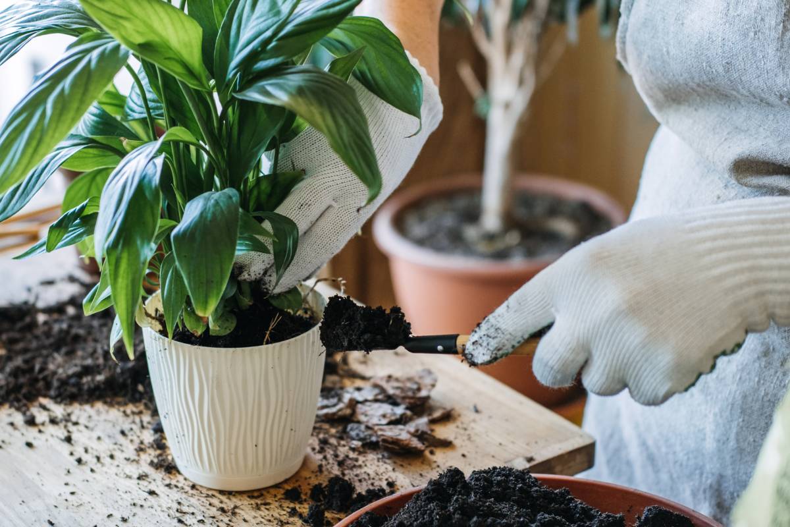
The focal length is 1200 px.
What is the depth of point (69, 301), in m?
1.074
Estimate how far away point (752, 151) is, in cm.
82.6
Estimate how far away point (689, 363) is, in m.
0.761
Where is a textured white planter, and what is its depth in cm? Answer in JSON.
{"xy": [237, 405], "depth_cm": 84.2}
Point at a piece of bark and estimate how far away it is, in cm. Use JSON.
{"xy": [408, 387], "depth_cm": 96.8}
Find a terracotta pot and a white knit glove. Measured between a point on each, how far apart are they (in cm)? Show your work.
Terracotta pot: at (473, 277), depth ~ 138.9 cm
White knit glove: at (340, 187), depth ~ 84.2 cm
Gap across the image ~ 14.6 cm
Depth gap = 138.9 - 84.2 = 54.7 cm
Distance = sqrt(gap across the image**2 + depth gap**2) = sqrt(14.6**2 + 54.7**2) = 56.6 cm
